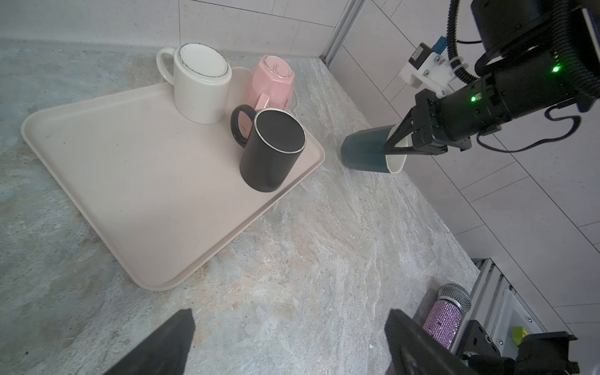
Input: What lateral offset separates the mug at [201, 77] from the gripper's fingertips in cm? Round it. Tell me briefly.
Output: Approximately 13 centimeters left.
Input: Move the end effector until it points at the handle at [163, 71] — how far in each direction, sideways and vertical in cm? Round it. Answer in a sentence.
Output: Move 21 centimeters left and 11 centimeters up to align with the handle at [163, 71].
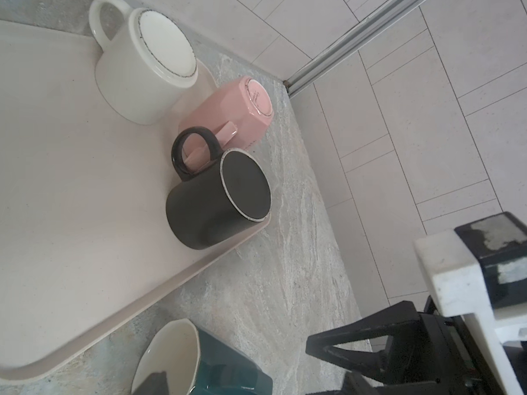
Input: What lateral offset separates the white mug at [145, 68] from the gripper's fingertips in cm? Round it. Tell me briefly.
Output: Approximately 11 centimeters left.
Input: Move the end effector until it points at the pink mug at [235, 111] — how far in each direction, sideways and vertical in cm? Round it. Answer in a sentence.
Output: Move 2 centimeters left and 4 centimeters up to align with the pink mug at [235, 111].
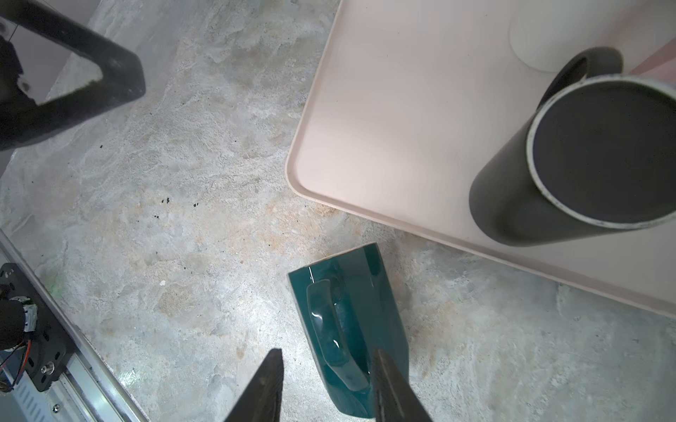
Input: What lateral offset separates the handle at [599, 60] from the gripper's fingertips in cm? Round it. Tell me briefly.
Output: Approximately 17 centimeters right.
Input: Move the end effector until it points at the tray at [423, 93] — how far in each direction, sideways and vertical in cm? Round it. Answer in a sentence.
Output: Move 10 centimeters right and 9 centimeters up to align with the tray.
